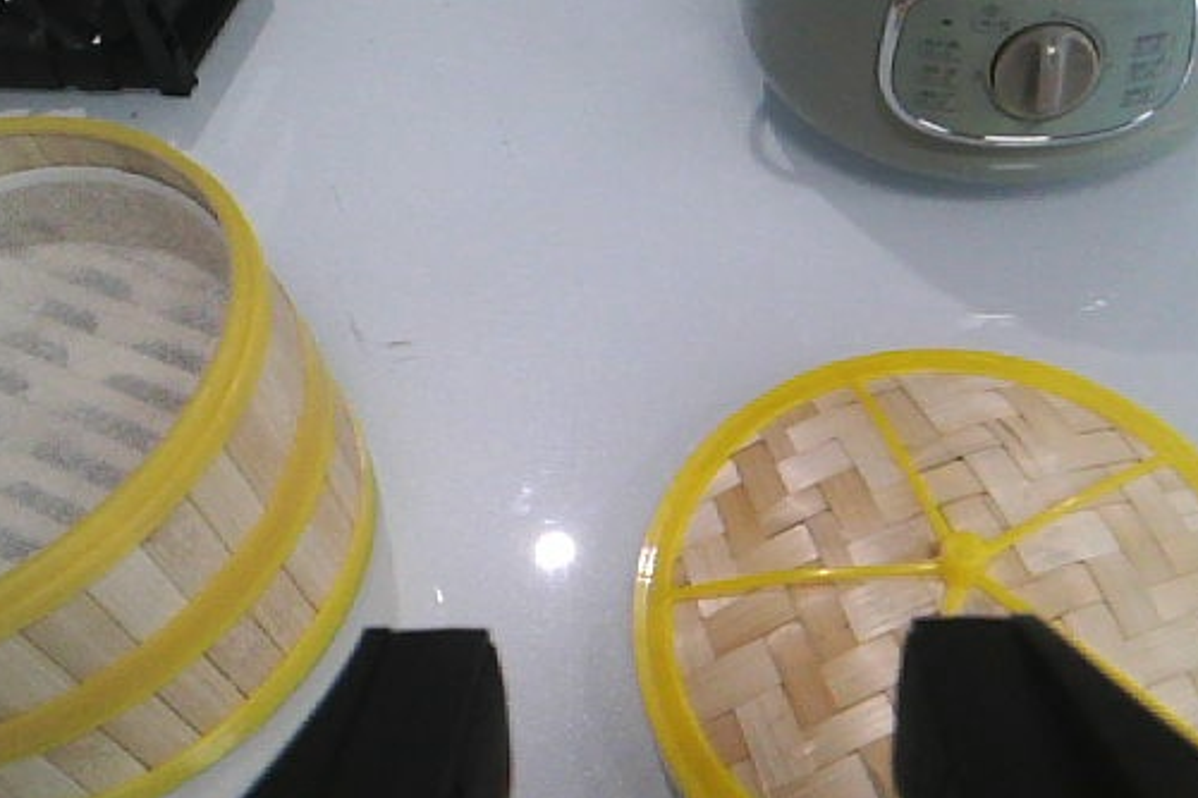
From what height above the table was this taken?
38.3 cm

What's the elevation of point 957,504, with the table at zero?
3.8 cm

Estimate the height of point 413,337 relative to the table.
0.0 cm

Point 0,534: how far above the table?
8.7 cm

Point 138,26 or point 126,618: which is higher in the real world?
point 126,618

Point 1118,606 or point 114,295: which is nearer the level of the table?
point 1118,606

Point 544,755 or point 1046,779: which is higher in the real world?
point 1046,779

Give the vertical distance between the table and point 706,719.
2.3 cm

